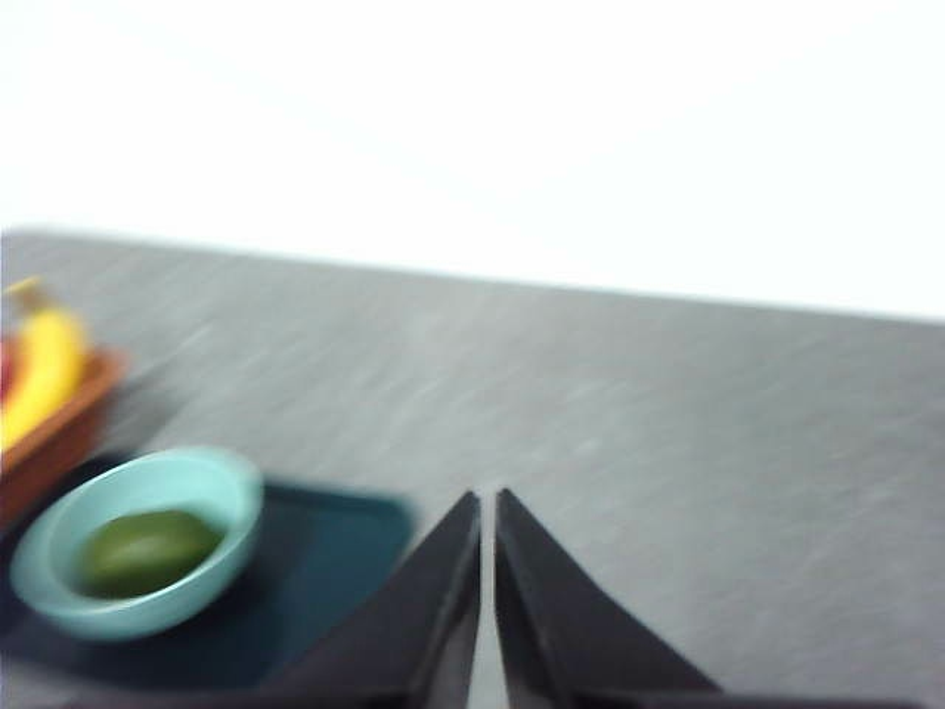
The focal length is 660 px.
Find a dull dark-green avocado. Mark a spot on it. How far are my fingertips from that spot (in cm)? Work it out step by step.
Where the fingertips would meet: at (489, 512), depth ≈ 12.3 cm
Dull dark-green avocado: at (145, 548), depth ≈ 38.2 cm
Forward = object depth - fingertip depth = 38.2 - 12.3 = 25.9 cm
Right of the fingertips ≈ -19.4 cm
Down from the fingertips ≈ 8.2 cm
Straight-line distance = √(forward² + right² + down²) = √(25.9² + (-19.4)² + 8.2²) = 33.4 cm
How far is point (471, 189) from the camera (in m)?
0.72
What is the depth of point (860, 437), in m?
0.53
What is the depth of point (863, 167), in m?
0.61
